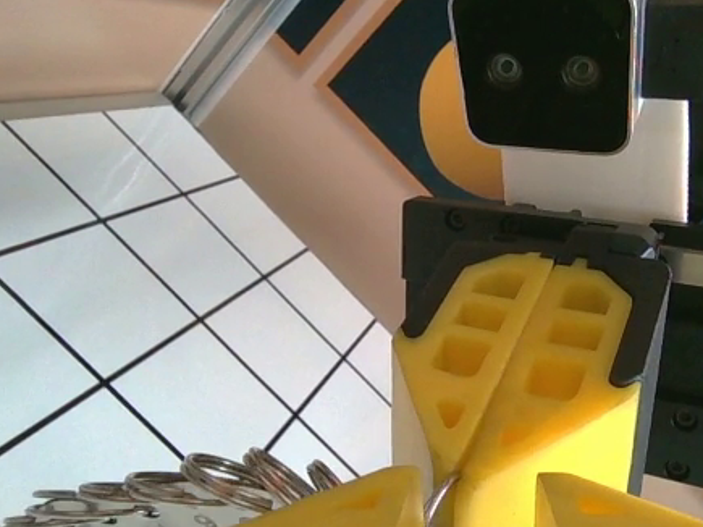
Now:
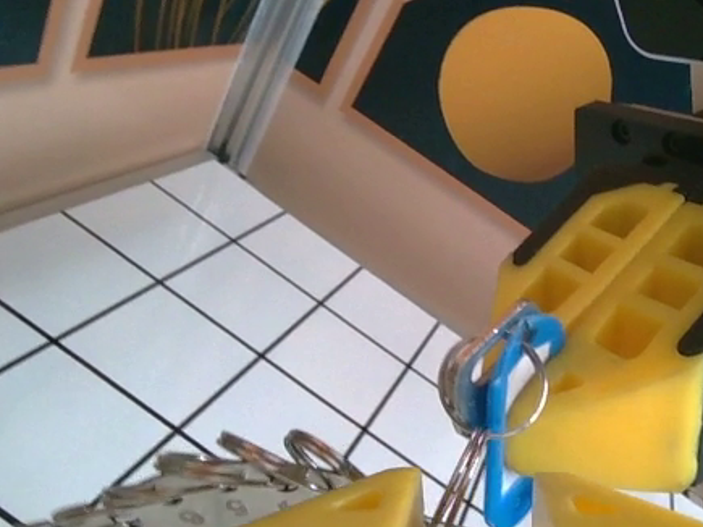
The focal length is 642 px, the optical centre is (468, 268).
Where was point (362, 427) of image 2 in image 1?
[294, 412]
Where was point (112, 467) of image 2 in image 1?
[29, 414]
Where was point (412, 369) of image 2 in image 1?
[347, 361]
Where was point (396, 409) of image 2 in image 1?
[328, 400]
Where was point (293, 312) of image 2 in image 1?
[237, 281]
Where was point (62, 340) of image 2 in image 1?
out of view
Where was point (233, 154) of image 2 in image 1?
[190, 104]
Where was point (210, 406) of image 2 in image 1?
[143, 362]
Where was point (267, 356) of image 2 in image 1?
[206, 321]
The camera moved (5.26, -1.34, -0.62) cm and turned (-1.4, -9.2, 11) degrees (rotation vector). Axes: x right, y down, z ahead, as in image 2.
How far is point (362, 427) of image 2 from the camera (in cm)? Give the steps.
In image 1: (294, 412)
Lens distortion: small
Corrected for the turn = (294, 412) rotated by (1.4, 9.2, -11) degrees = (429, 412)
Parallax in x = 429 - 362 = 67 px
Pixels from centre = 429 - 468 = -39 px
Depth = (focal length × move right - pixels from centre × move ahead) / parallax = (642 × 5.26 - (-39) × (-0.62)) / 67 = (3376.92 - 24.18) / 67 = 3352.74 / 67 = 50.0 cm
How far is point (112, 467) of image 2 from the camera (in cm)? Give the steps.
In image 1: (29, 414)
Lens distortion: small
Corrected for the turn = (29, 414) rotated by (1.4, 9.2, -11) degrees = (198, 450)
Parallax in x = 198 - 112 = 86 px
Pixels from centre = 198 - 468 = -270 px
Depth = (focal length × move right - pixels from centre × move ahead) / parallax = (642 × 5.26 - (-270) × (-0.62)) / 86 = (3376.92 - 167.4) / 86 = 3209.52 / 86 = 37.3 cm
